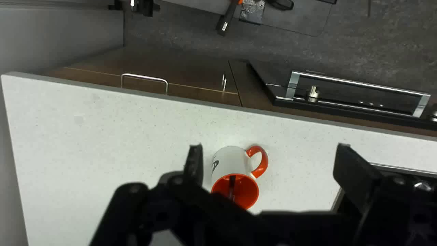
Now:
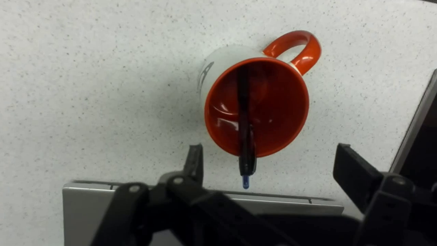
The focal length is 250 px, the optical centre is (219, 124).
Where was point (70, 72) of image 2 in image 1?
[149, 156]
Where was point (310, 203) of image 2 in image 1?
hidden
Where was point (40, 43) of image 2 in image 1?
[137, 143]
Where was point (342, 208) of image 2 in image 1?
hidden
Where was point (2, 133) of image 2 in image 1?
[114, 181]
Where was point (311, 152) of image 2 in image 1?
[277, 200]
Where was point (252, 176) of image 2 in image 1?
hidden
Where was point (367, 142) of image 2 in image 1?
[312, 197]
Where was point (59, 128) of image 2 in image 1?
[140, 180]
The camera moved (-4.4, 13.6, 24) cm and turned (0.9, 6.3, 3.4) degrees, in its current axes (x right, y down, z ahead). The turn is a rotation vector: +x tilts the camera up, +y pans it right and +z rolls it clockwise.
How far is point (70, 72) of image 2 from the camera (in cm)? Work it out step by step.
Match in image 1: (149, 156)
Lens distortion: small
Corrected for the turn = (149, 156) rotated by (-0.9, -6.3, -3.4) degrees = (120, 166)
Disparity in y = 166 - 72 = 94 px
Pixels from centre = 166 - 124 = 42 px
Depth = (focal length * move down - pixels from centre * move ahead) / disparity = (250 * 13.6 - 42 * 24) / 94 = (3400 - 1008) / 94 = 2392 / 94 = 25.4 cm
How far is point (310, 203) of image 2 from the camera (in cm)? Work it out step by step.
Match in image 1: hidden, so can't triangulate
Depth by eye: about 33.8 cm
